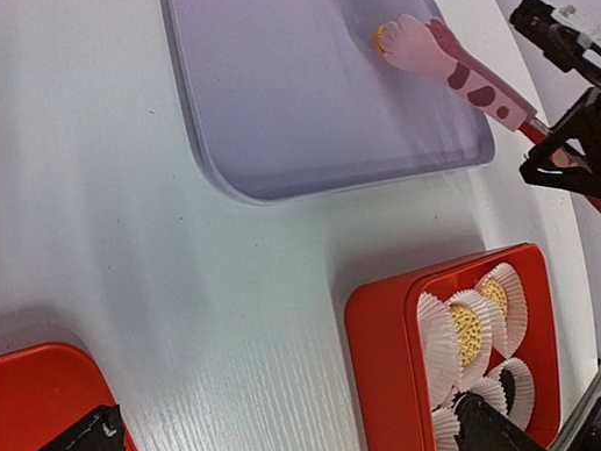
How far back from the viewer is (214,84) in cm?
22.8

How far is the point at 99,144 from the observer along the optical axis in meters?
0.187

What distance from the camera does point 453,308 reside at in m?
0.279

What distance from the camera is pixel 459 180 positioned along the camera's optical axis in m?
0.343

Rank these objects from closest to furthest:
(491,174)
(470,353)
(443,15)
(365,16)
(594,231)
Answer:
(470,353)
(365,16)
(491,174)
(443,15)
(594,231)

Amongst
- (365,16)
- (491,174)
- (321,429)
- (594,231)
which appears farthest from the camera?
(594,231)

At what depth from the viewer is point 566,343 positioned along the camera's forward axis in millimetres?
424

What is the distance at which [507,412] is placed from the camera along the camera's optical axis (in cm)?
30.1

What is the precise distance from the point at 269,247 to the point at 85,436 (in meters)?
0.163

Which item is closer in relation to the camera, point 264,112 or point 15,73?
point 15,73

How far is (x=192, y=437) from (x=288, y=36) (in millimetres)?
268

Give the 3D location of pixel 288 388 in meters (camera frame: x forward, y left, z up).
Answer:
(0.215, 0.006, -0.094)

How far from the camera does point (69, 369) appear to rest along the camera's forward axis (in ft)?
0.508

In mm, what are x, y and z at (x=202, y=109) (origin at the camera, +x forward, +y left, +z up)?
(221, 57, 68)

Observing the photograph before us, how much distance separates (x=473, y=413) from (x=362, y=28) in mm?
315

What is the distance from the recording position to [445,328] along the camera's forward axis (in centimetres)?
25.1

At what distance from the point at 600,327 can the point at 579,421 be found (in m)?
0.189

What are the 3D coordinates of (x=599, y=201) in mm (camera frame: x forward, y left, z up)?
(221, -208, 17)

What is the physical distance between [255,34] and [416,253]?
0.199 metres

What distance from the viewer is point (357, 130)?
0.922 feet

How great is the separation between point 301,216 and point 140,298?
10.8cm

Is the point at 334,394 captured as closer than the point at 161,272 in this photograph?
No
